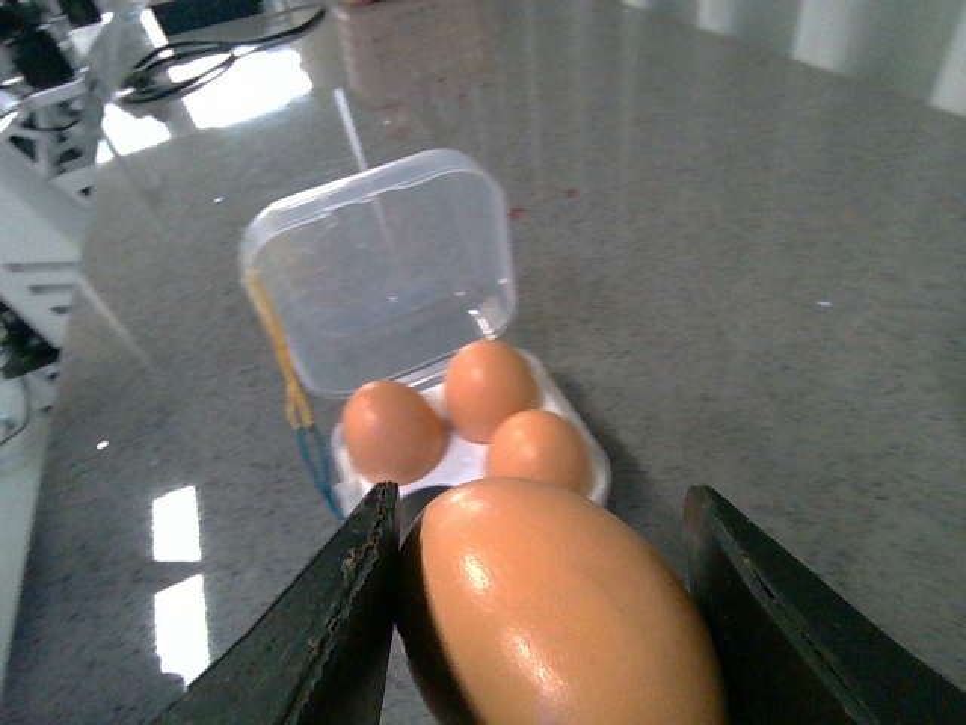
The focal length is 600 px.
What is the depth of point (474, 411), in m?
0.254
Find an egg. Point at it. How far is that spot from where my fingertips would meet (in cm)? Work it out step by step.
Where the fingertips would meet: at (531, 505), depth ~ 10.0 cm
Egg: at (545, 615), depth ~ 7.5 cm
Ahead = object depth - fingertip depth = 7.5 - 10.0 = -2.5 cm
Right of the fingertips ~ 0.0 cm
Down from the fingertips ~ 0.8 cm
Distance = sqrt(ahead**2 + right**2 + down**2) = sqrt((-2.5)**2 + 0.0**2 + 0.8**2) = 2.6 cm
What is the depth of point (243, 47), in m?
0.891
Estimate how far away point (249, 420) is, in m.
0.341
